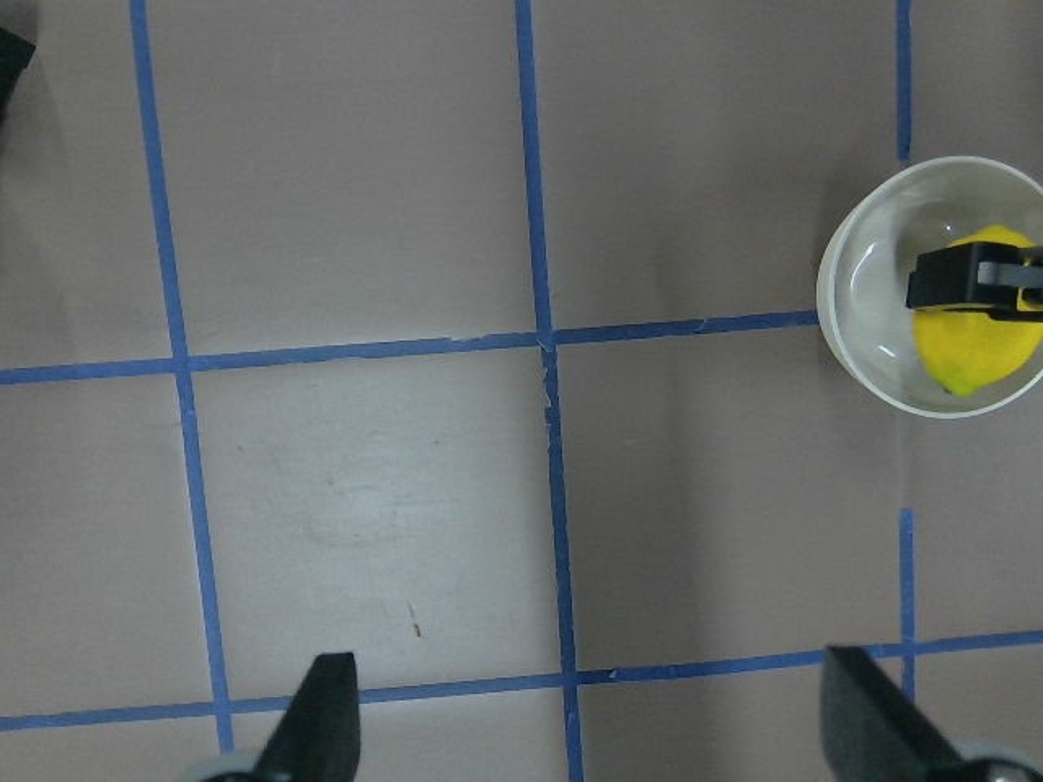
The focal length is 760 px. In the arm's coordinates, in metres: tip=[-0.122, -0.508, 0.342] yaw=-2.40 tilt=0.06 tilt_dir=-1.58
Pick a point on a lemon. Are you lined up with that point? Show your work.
Lemon: at (968, 349)
Going straight down, the gripper lands at: (527, 443)
Offset right in the image ≈ 0.252 m
Offset up in the image ≈ 0.059 m
Image right, in the arm's axes = (cos(yaw), sin(yaw)) = (cos(-2.40), sin(-2.40)) = (-0.737, -0.675)
Image up, in the arm's axes = (-sin(yaw), cos(yaw)) = (0.675, -0.737)
Move = offset right · image right + offset up · image up = 0.252 · (-0.737, -0.675) + 0.059 · (0.675, -0.737) = (-0.146, -0.214) m
Target = tip + move = (-0.122, -0.508) + (-0.146, -0.214) = (-0.268, -0.722) m
Length of the move = √((-0.146)² + (-0.214)²) = 0.259 m
Lined up (within 0.02 m)? 0.259 ≥ 0.02, so no
